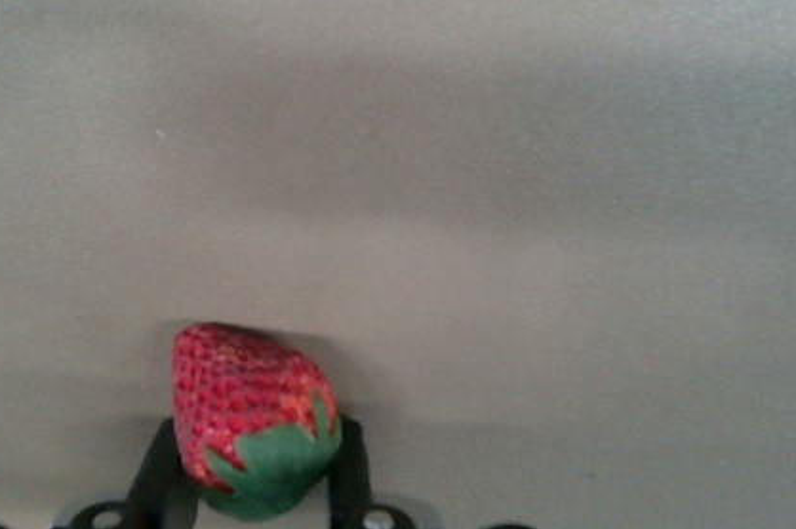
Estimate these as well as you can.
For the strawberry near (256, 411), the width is 3 cm.
